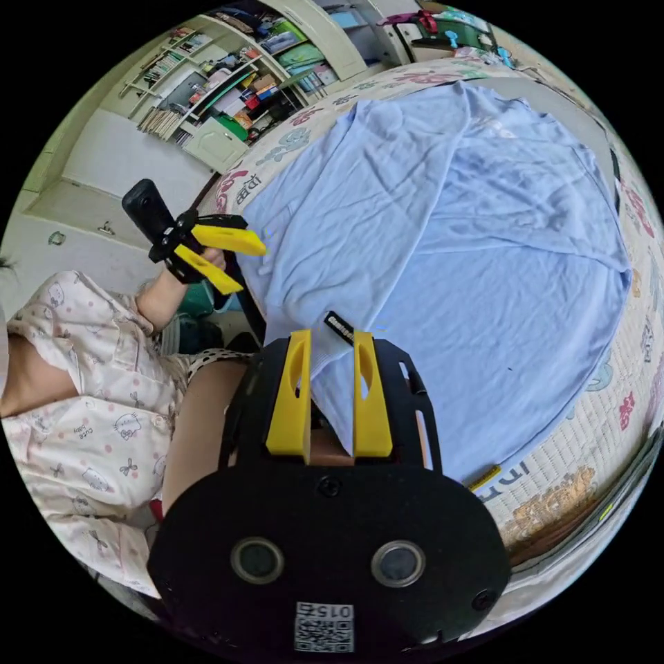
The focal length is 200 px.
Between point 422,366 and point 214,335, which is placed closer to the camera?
point 422,366

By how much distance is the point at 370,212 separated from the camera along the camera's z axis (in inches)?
14.33

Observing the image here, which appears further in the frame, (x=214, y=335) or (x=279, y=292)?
(x=214, y=335)

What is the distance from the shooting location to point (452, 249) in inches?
11.72

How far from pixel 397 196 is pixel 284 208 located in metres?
0.331

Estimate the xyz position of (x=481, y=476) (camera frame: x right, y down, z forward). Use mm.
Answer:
(280, 250, 246)

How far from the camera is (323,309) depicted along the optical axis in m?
0.397

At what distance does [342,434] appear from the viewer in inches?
15.01

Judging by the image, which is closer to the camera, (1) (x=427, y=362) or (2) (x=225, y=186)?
(1) (x=427, y=362)

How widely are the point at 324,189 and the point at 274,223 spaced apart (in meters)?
0.176

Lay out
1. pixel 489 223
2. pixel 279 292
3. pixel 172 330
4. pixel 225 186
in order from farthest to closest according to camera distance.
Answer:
pixel 172 330
pixel 225 186
pixel 279 292
pixel 489 223

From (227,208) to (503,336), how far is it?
1114mm

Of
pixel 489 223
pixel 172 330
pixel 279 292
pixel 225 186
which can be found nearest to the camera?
pixel 489 223

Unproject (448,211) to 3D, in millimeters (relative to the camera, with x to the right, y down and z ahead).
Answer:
(232, -258, 293)

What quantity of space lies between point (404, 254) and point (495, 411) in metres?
0.325

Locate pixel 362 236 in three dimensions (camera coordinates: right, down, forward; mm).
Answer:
(66, -221, 369)

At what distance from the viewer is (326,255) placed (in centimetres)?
40.1

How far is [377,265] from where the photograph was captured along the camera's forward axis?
1.167 ft

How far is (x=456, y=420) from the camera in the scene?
28.0 centimetres

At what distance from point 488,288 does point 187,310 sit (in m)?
2.320

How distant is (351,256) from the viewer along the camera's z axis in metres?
0.378

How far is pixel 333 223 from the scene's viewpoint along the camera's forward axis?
0.400m

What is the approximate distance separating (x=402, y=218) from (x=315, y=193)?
0.847ft
